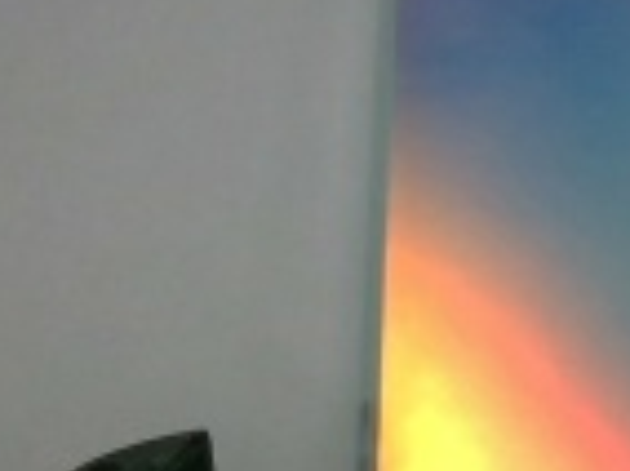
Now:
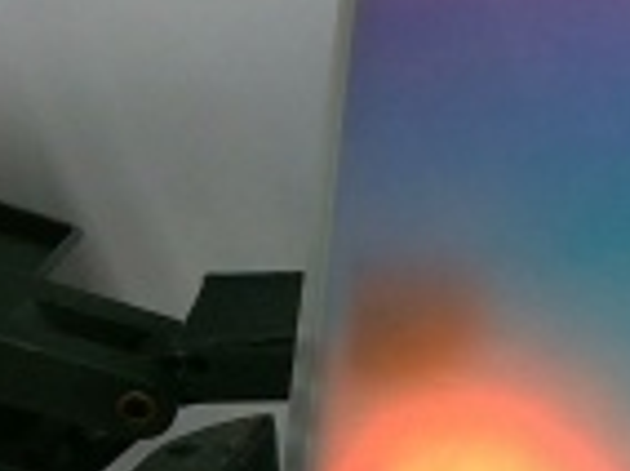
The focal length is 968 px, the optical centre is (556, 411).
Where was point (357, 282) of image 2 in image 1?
moved
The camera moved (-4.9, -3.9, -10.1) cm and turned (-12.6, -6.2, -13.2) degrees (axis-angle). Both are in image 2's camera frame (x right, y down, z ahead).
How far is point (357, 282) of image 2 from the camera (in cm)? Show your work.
In image 1: it moved, so can't triangulate
Depth by eye ≈ 9.3 cm
